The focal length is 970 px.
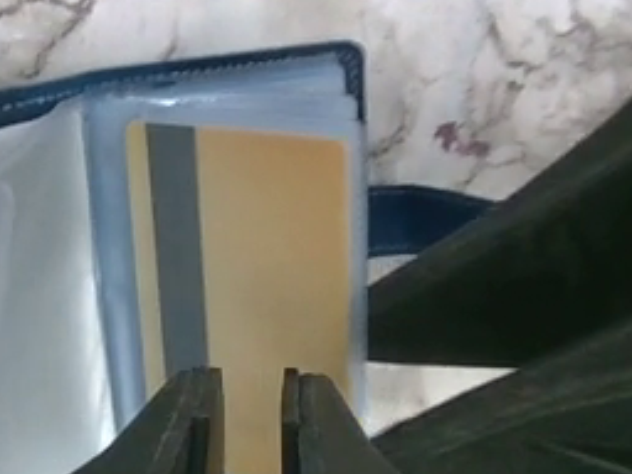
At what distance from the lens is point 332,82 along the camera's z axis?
0.26 meters

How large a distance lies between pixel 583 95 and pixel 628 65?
0.03 m

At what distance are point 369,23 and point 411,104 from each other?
0.095 feet

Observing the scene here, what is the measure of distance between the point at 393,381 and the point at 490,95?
9.4 cm

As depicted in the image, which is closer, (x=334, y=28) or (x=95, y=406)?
(x=95, y=406)

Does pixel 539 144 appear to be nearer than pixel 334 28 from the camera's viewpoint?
No

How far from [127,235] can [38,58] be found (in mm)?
43

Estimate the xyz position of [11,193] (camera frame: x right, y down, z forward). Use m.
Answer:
(-0.061, -0.009, 0.191)

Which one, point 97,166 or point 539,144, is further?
point 539,144

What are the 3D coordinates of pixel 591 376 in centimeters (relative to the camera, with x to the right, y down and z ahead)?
(4.4, 2.3, 15.6)

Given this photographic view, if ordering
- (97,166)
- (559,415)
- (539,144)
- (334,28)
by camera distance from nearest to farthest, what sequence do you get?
(559,415), (97,166), (334,28), (539,144)

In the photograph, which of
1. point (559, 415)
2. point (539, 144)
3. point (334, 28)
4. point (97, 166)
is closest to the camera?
point (559, 415)

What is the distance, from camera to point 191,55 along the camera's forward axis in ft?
0.77

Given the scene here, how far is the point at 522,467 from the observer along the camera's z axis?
169 millimetres

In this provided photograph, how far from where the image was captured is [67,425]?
21.5cm

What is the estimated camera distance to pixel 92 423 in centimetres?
22.2

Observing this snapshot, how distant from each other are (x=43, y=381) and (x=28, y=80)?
65 millimetres

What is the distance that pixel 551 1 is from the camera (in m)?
0.31

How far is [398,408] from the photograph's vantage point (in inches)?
12.17

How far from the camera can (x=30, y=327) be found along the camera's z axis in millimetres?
202

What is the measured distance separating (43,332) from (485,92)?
0.519ft

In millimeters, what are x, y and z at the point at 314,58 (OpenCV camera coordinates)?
(0, -46, 251)

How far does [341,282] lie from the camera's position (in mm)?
184
